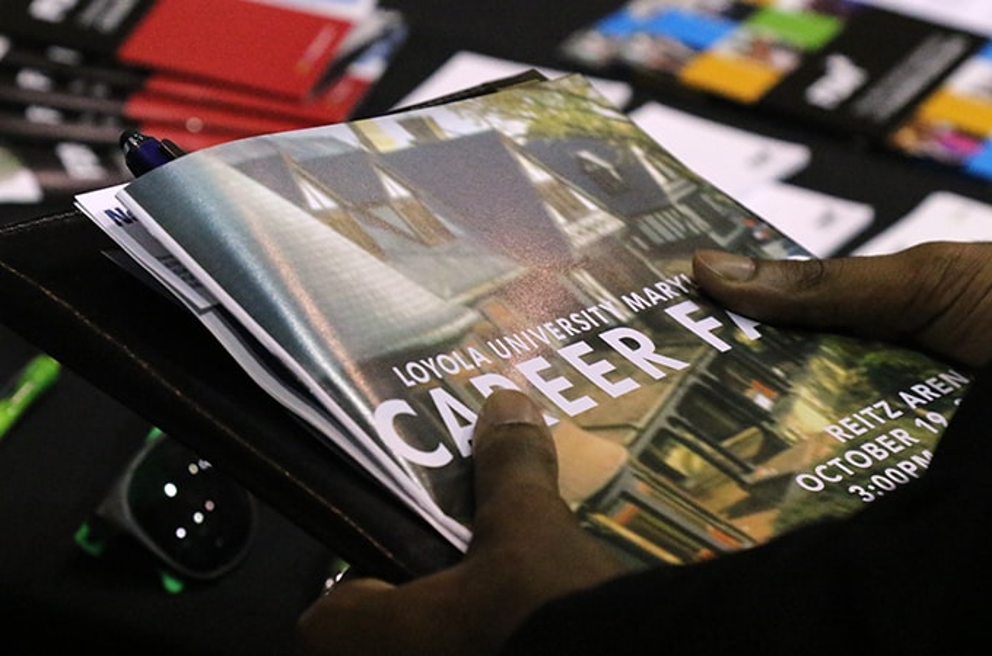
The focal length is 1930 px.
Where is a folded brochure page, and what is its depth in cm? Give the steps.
Location: (531, 309)
Endpoints: (94, 193), (925, 455)
Apparent size = sqrt((925 - 94)^2 + (455 - 193)^2) = 871 px
Real size ≈ 29.0 cm
Depth = focal length * real size / apparent size = 1930 * 29.0 / 871 = 64.3 cm
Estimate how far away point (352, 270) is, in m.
0.628
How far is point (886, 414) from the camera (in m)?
0.669
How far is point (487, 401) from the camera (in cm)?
61.1
